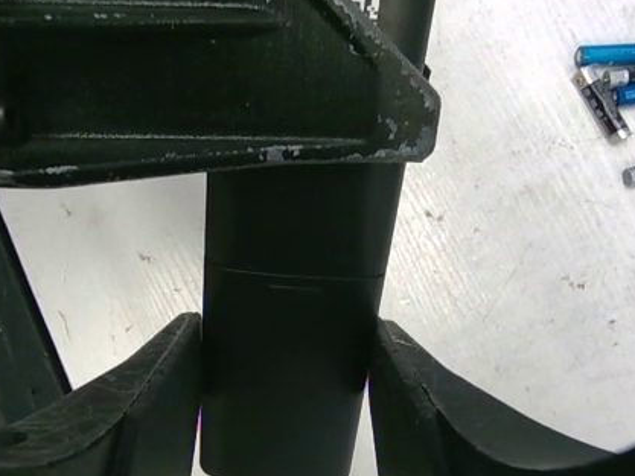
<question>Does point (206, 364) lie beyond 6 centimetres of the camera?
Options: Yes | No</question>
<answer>Yes</answer>
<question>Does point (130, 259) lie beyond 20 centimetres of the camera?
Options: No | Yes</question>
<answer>Yes</answer>
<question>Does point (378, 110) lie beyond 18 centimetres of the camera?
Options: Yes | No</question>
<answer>No</answer>
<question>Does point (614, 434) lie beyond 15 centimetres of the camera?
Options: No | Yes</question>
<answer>Yes</answer>
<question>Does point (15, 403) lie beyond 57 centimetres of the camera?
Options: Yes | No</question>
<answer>No</answer>
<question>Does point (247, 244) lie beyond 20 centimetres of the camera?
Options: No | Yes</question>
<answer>No</answer>
